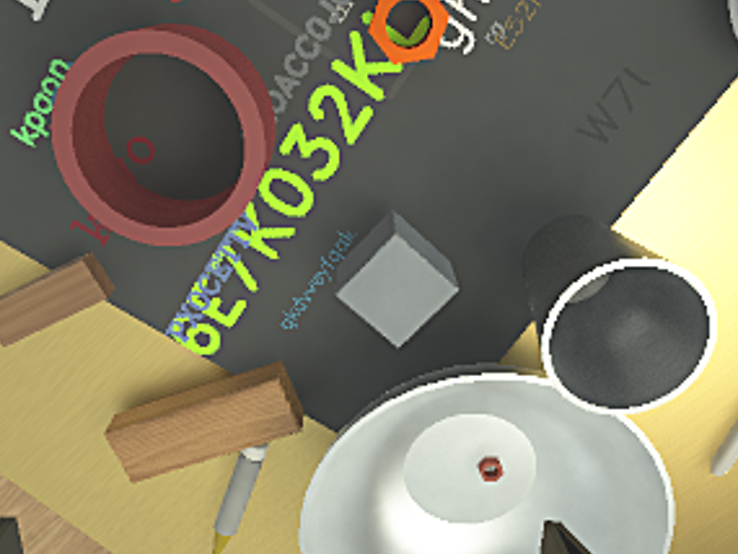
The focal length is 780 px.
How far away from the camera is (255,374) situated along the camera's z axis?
42.8cm

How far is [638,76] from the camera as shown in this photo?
0.38m

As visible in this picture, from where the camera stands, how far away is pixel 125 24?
37.2cm

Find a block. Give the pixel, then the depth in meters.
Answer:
[394, 278], 0.373 meters

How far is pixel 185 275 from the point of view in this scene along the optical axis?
0.42 m

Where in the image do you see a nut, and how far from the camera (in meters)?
[433,29], 0.359 meters

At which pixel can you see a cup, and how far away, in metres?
[615, 317], 0.393 metres

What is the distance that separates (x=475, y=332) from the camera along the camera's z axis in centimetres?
43.0

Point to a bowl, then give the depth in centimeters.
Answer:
(472, 537), 47.3 centimeters

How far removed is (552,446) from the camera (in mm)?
450
